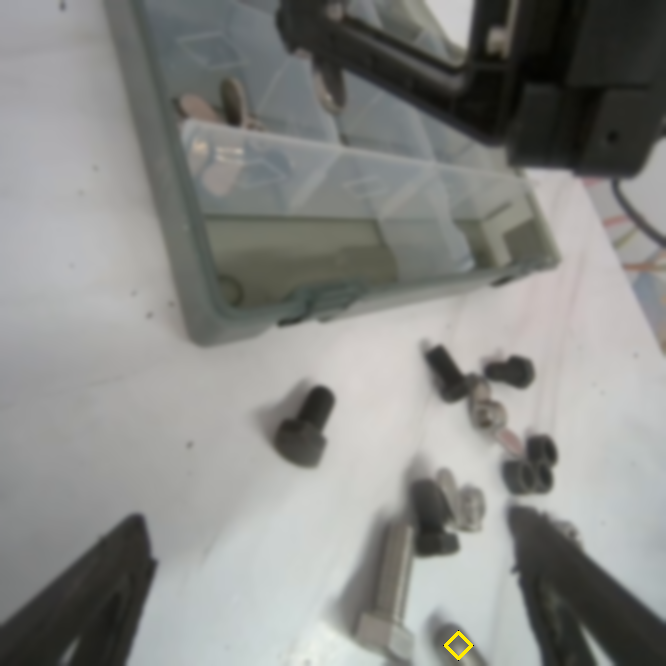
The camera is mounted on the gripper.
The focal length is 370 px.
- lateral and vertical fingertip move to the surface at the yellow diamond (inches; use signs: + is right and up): +2.4, -4.9
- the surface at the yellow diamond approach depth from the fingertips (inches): 1.3
